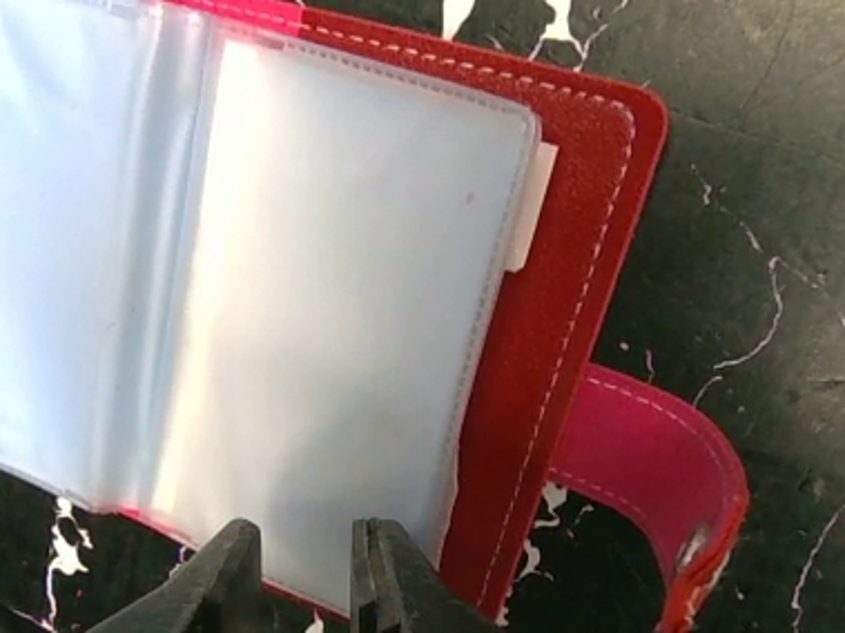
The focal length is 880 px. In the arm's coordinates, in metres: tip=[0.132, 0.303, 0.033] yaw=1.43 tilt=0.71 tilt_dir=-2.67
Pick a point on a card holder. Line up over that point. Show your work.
Card holder: pixel (179, 273)
Where the gripper would land: (332, 512)
Error right in the image ≈ -0.029 m
Error up in the image ≈ 0.041 m
Image right, in the arm's axes = (cos(yaw), sin(yaw)) = (cos(1.43), sin(1.43)) = (0.140, 0.990)
Image up, in the arm's axes = (-sin(yaw), cos(yaw)) = (-0.990, 0.140)
Move = error right · image right + error up · image up = -0.029 · (0.140, 0.990) + 0.041 · (-0.990, 0.140) = (-0.045, -0.023) m
New position = tip + move = (0.132, 0.303) + (-0.045, -0.023) = (0.087, 0.280) m
Length of the move = √((-0.045)² + (-0.023)²) = 0.051 m
Lined up to begin with (within 0.02 m)? 0.051 ≥ 0.02, so no
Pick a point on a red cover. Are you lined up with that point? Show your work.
Red cover: pixel (640, 451)
Where the gripper would land: (332, 512)
Error right in the image ≈ 0.052 m
Error up in the image ≈ 0.019 m
Image right, in the arm's axes = (cos(yaw), sin(yaw)) = (cos(1.43), sin(1.43)) = (0.140, 0.990)
Image up, in the arm's axes = (-sin(yaw), cos(yaw)) = (-0.990, 0.140)
Move = error right · image right + error up · image up = 0.052 · (0.140, 0.990) + 0.019 · (-0.990, 0.140) = (-0.012, 0.054) m
New position = tip + move = (0.132, 0.303) + (-0.012, 0.054) = (0.120, 0.357) m
Length of the move = √((-0.012)² + 0.054²) = 0.055 m
Lined up (within 0.02 m)? 0.055 ≥ 0.02, so no
